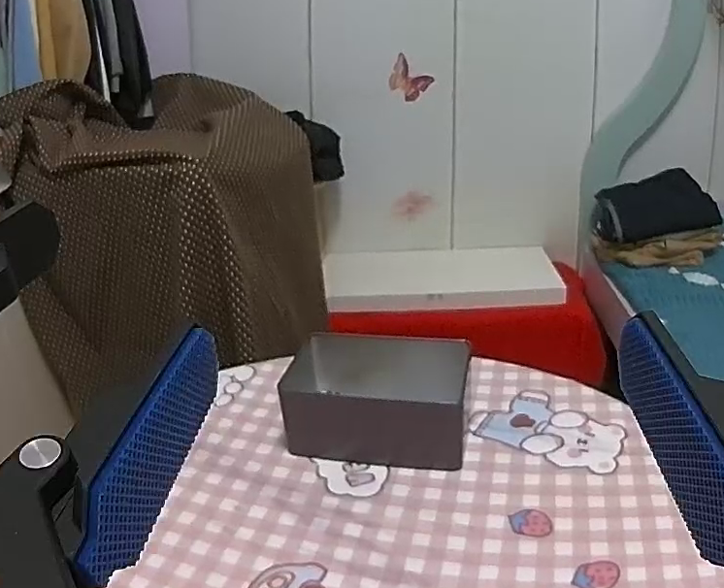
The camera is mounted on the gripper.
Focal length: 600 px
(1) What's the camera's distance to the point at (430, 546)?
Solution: Around 395 mm
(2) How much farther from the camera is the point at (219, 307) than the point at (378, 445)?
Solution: Around 531 mm
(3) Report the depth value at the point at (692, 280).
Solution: Around 1328 mm
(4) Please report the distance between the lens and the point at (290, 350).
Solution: Around 1231 mm
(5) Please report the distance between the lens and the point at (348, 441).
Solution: Around 474 mm
